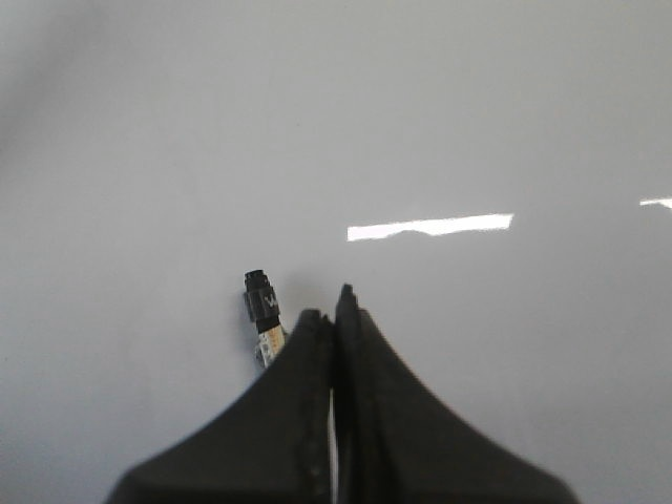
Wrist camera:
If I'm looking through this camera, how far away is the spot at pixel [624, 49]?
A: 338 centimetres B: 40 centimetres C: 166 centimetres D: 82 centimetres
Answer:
B
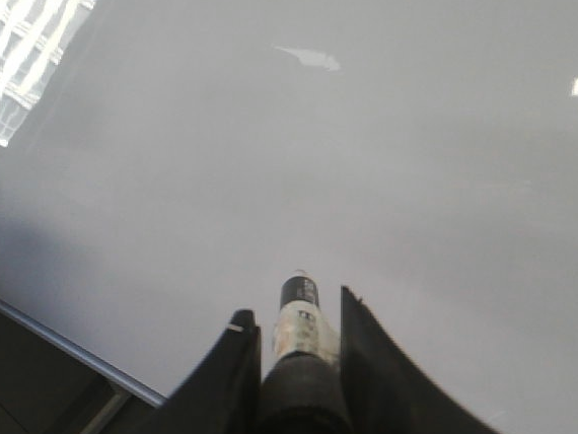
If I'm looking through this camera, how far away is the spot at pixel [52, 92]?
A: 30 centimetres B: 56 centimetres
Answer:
B
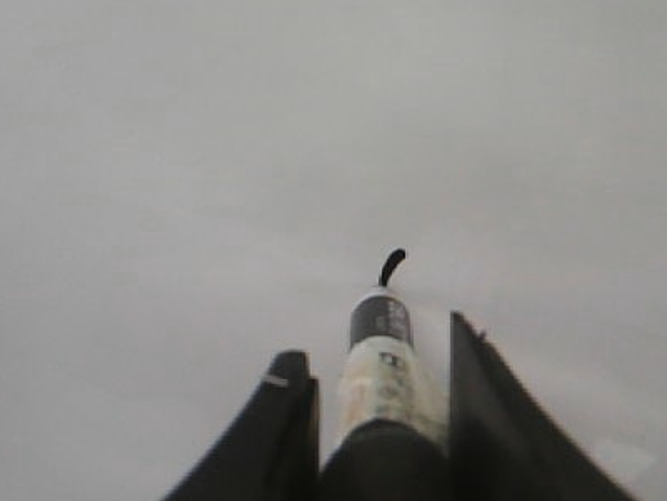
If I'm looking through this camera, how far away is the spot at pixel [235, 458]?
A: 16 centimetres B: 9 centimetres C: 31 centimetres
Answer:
B
